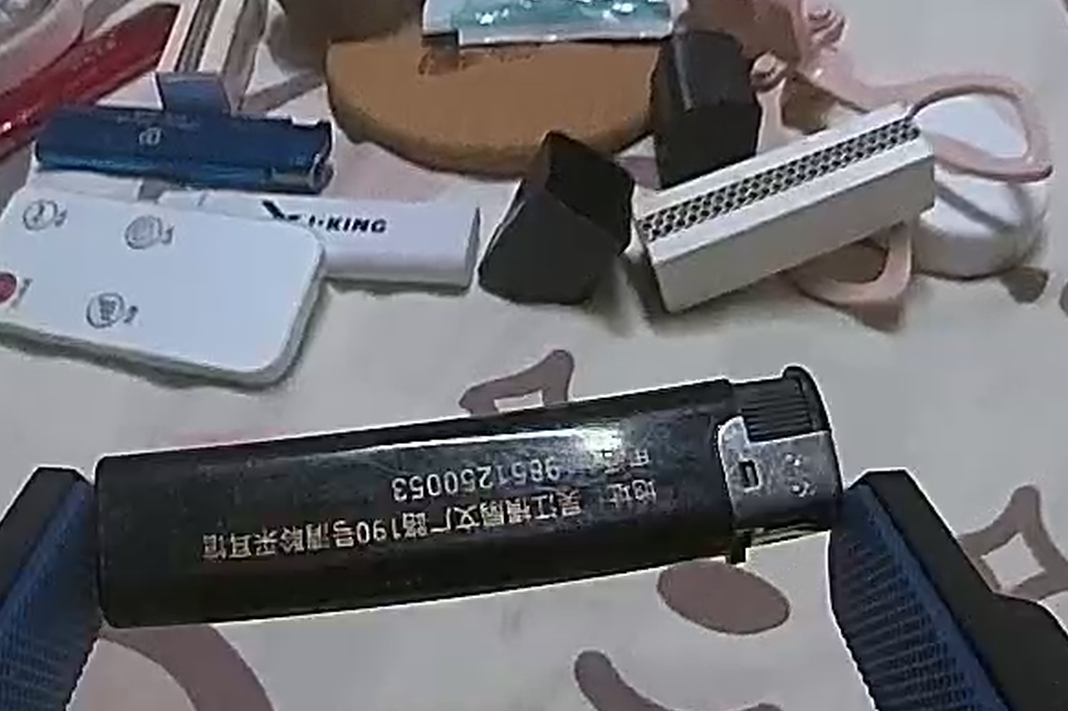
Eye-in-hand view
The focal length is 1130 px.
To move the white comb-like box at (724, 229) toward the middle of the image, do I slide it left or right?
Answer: Left
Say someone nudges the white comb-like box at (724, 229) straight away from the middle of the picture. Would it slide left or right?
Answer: Right
